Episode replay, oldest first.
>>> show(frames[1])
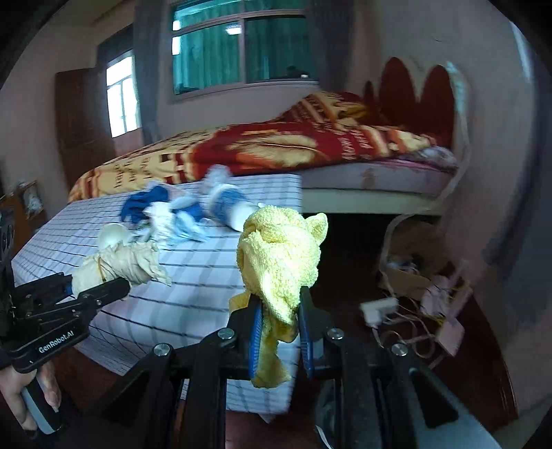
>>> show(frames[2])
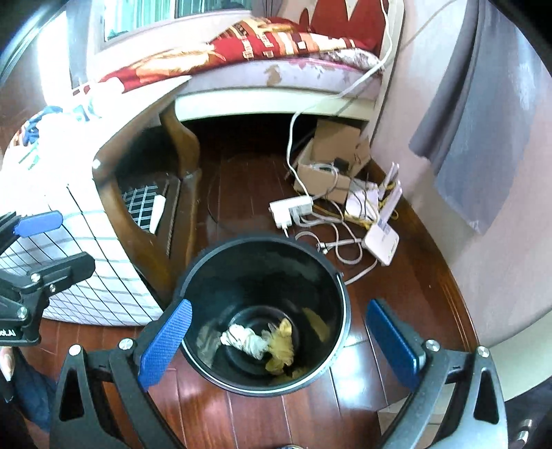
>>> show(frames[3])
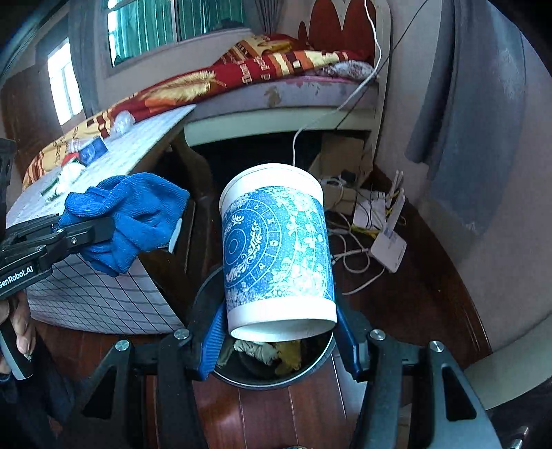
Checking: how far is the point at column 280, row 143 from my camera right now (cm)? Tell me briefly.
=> Approximately 100.6 cm.
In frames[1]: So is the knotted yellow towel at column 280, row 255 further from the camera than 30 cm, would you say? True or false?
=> false
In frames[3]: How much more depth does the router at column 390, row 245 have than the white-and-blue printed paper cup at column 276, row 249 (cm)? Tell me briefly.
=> My estimate is 52.9 cm.
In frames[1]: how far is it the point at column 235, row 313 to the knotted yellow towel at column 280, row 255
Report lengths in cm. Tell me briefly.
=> About 3.6 cm, straight-line.
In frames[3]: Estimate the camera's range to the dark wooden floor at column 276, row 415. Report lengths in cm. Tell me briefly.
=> Depth: 36.4 cm.
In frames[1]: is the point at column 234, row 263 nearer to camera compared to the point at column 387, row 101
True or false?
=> true
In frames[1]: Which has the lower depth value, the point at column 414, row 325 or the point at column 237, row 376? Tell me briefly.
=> The point at column 237, row 376, I think.
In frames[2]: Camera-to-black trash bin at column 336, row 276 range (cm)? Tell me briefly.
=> Close to 29.1 cm.
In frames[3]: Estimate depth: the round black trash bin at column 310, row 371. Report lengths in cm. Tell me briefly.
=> 23.6 cm.
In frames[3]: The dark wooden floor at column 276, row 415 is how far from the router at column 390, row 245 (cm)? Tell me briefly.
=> Approximately 59.0 cm.
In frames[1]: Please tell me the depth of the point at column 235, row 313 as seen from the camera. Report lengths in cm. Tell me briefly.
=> 9.3 cm.
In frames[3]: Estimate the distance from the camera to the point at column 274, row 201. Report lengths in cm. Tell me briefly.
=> I'd estimate 10.4 cm.
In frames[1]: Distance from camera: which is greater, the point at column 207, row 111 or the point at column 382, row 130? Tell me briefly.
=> Probably the point at column 207, row 111.
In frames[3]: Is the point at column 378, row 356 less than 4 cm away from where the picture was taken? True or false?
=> false
